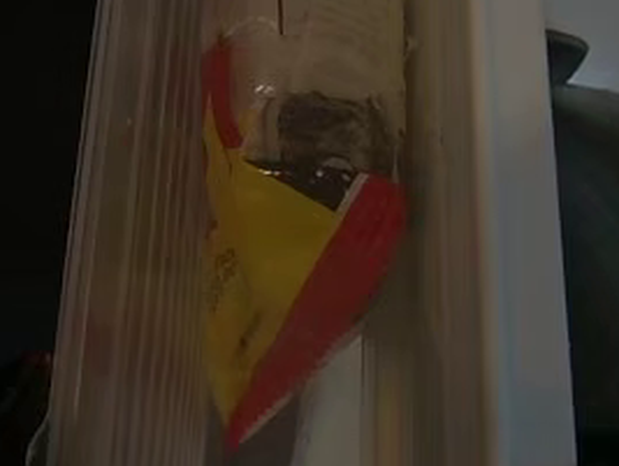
**What distance separates the surface at (520,367) from the camera, in centimetres?**
9.5

**Kindly provide the distance between the surface at (441,119) and the surface at (513,151). Give it in centimetres.**
1.3

**How far would I have to move to get from the surface at (346,212) to the surface at (133,12) in a straight line, in centimetres?**
5.0

**Please compute the straight-line distance between the surface at (251,335) and the surface at (520,367). Give it in centimetres.**
3.4

**Report the depth value at the surface at (441,119). Give it in centimetres.**
12.1

**distance camera the surface at (513,151)
Give it in centimetres.**
11.1

**which one is more distant the surface at (251,335) or the surface at (133,12)**
surface at (133,12)

